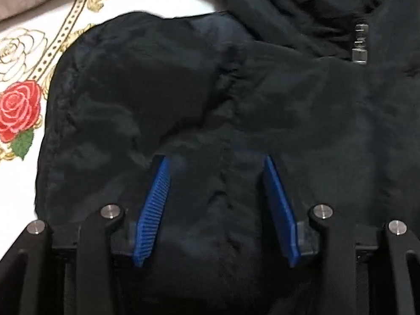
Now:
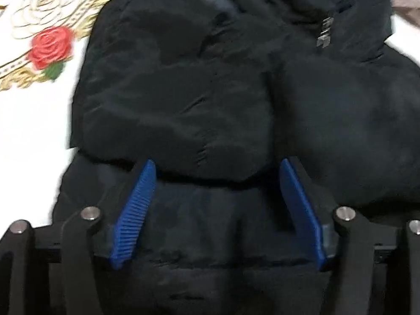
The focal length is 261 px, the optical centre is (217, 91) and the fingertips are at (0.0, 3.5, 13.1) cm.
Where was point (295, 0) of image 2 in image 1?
[316, 6]
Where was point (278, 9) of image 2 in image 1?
[297, 22]
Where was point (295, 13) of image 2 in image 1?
[320, 24]
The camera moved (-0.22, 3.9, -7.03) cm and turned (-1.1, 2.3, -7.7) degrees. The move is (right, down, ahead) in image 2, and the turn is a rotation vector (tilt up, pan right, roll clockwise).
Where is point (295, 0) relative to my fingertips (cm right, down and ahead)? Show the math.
Match in image 1: (316, 6)
Lens distortion: too large to triangulate
Depth ≈ 28.6 cm
Right of the camera ≈ 9.2 cm
Down from the camera ≈ -10.8 cm
Offset = (right, down, depth) − fingertips = (9.2, -10.8, 28.6) − (0.0, 3.5, 13.1) = (9.2, -14.3, 15.5) cm
If I closed now, would that point be between the fingertips? no
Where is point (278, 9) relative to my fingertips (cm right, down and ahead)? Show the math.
Match in image 1: (297, 22)
Lens distortion: too large to triangulate
Depth ≈ 28.8 cm
Right of the camera ≈ 7.1 cm
Down from the camera ≈ -9.5 cm
Offset = (right, down, depth) − fingertips = (7.1, -9.5, 28.8) − (0.0, 3.5, 13.1) = (7.1, -13.0, 15.7) cm
If I closed now, would that point be between the fingertips? no
